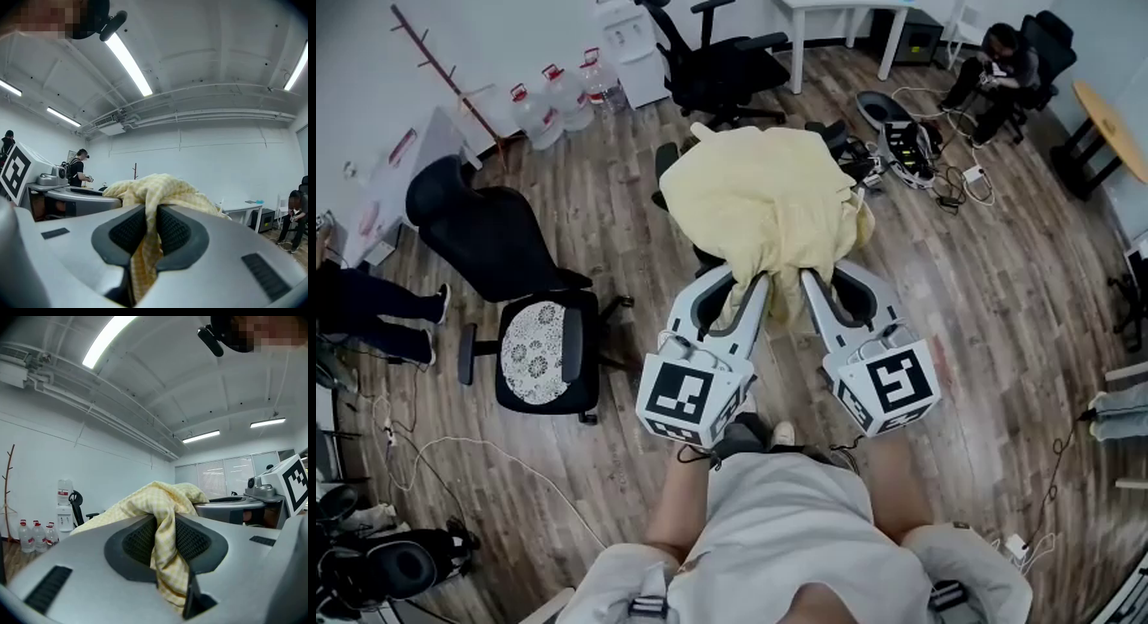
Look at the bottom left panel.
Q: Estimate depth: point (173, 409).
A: 253 cm
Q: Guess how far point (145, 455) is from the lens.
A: 317 cm
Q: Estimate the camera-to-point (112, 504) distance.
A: 206 cm
